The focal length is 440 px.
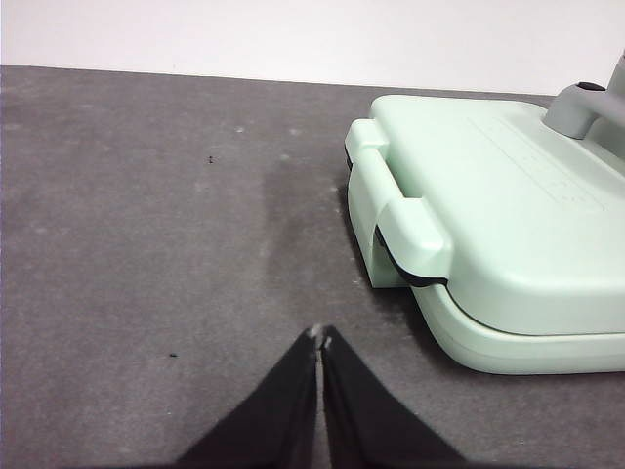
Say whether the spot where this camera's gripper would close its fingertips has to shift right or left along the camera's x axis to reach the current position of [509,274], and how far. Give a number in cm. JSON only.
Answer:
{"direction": "right", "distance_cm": 8.5}

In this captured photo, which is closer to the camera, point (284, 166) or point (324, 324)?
point (324, 324)

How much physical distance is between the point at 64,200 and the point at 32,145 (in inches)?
4.61

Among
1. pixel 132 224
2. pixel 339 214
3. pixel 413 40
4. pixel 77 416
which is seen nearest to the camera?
pixel 77 416

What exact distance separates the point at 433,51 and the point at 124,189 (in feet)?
1.695

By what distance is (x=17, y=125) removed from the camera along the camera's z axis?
464 mm

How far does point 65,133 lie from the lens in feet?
1.502

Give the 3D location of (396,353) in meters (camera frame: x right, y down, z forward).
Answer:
(0.046, 0.071, 0.268)

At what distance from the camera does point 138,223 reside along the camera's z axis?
34.6cm

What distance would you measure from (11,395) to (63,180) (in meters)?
0.218

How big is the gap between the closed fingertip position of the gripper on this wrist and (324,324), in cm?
15.9

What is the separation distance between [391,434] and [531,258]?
164 millimetres

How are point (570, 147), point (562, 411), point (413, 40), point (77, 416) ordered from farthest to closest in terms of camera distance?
point (413, 40) → point (570, 147) → point (562, 411) → point (77, 416)

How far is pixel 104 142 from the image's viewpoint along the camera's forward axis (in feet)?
1.483

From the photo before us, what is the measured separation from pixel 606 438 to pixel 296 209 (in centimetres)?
26.3

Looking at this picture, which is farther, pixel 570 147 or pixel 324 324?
pixel 570 147

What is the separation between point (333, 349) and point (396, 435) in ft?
0.112

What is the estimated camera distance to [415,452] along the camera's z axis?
0.068 m

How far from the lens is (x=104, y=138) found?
0.458 metres

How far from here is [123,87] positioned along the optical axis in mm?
588

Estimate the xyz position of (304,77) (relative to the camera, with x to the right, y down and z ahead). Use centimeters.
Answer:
(-2.4, -24.2, 68.3)

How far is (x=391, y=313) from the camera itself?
0.294m

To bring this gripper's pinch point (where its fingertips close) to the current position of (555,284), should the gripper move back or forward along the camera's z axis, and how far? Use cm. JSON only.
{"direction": "forward", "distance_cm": 7.7}

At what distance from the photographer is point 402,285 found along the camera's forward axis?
0.996ft

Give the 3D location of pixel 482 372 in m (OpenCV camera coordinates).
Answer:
(0.096, 0.081, 0.262)

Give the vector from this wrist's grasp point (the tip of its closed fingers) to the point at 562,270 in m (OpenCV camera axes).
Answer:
(0.110, -0.013, 0.082)

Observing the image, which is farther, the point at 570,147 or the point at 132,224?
the point at 132,224
